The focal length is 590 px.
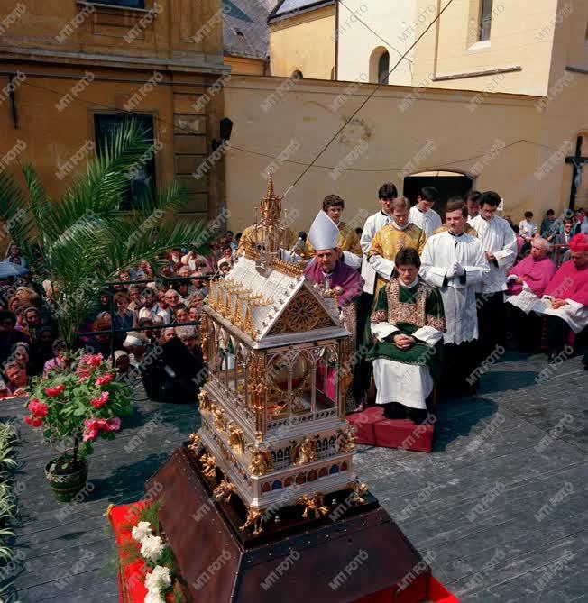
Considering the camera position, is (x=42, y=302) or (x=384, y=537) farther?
(x=42, y=302)

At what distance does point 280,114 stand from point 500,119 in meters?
6.92

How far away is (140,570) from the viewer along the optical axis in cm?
327

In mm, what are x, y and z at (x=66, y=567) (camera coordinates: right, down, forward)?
(-1401, 1637, 3639)

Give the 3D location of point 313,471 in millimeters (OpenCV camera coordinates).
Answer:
(102, 899, 3117)

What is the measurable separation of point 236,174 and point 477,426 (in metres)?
9.79

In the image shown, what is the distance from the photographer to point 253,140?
13914 mm

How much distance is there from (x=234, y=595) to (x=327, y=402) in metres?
1.10

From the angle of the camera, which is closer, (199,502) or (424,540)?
(199,502)

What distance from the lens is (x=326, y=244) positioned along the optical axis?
15.1 feet

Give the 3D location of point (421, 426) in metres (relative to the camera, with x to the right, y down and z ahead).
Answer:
(1.11, 1.09, 5.13)

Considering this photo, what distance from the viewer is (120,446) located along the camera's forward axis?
5.18m

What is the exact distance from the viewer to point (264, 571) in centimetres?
278

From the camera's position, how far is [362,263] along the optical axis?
305 inches

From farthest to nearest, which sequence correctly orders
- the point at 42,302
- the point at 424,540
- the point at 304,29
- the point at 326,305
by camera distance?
1. the point at 304,29
2. the point at 42,302
3. the point at 424,540
4. the point at 326,305

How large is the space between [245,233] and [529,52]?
16.4 meters

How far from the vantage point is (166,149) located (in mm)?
13008

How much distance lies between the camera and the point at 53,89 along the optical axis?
11.7 meters

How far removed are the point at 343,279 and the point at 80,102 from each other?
878 cm

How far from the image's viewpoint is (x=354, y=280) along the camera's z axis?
5.77 meters

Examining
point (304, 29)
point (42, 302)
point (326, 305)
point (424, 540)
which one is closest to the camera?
point (326, 305)

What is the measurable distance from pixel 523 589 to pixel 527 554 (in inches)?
13.2
